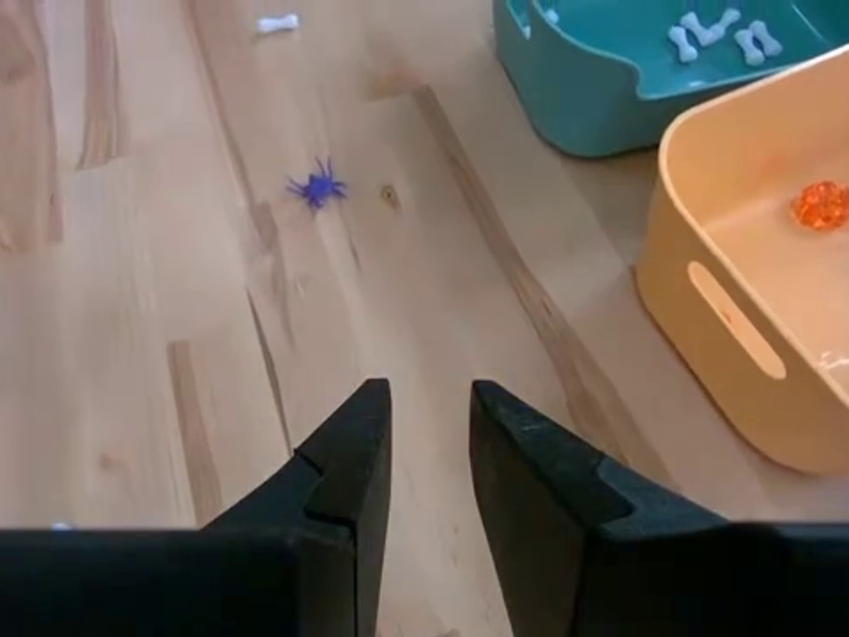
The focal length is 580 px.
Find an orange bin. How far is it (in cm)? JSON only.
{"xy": [833, 117], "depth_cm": 25.1}
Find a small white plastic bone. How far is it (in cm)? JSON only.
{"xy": [757, 27], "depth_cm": 32.5}
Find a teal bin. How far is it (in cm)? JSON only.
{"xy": [600, 78], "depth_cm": 24.1}
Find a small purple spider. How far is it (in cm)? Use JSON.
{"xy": [322, 188], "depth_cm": 30.8}
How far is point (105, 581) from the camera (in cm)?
3.4
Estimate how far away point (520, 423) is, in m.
0.09
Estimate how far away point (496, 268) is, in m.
0.28
